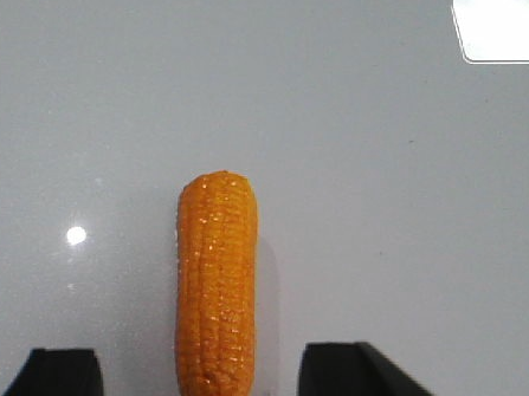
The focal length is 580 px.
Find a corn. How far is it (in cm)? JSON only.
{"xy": [215, 342], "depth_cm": 27.0}
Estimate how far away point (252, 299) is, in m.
0.287
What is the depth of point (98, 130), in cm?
38.7
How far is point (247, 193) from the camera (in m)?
0.311
